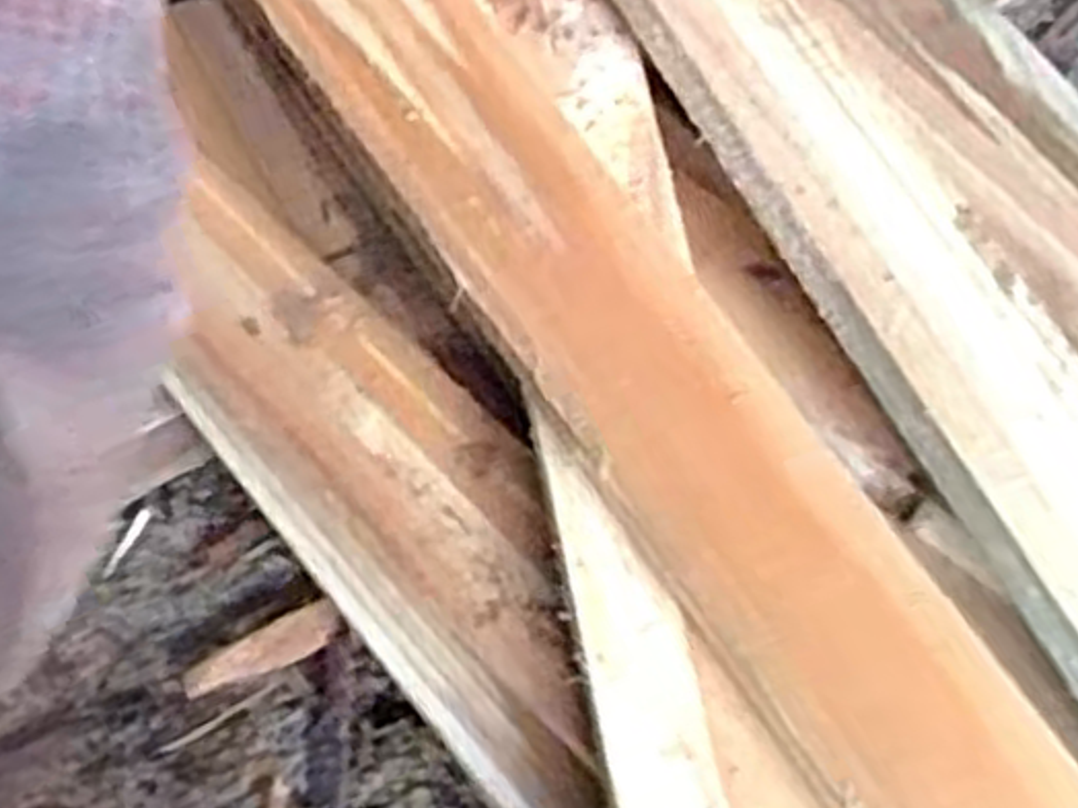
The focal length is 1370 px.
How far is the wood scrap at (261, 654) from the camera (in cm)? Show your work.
Opposite edges: (183, 693), (338, 616)
Actual span ≈ 5.5 cm
Span in pixels = √((338 − 183)² + (693 − 616)²) = 173 px
Distance = focal length × actual span ÷ span in pixels = 1370 × 5.5 ÷ 173 = 43.6 cm
